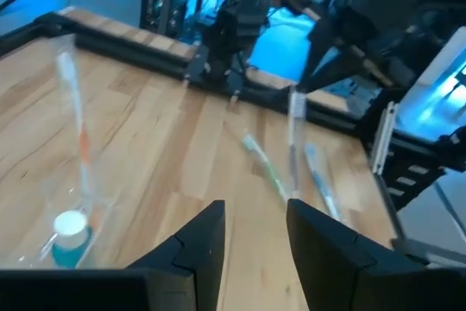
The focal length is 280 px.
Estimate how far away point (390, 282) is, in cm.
4.9
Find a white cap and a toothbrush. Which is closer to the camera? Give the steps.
White cap: at (72, 221), depth: about 21.4 cm
Toothbrush: at (311, 154), depth: about 53.7 cm
Comparison: 21.4 < 53.7
Answer: white cap
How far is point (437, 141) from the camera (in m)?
0.71
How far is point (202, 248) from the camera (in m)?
0.07
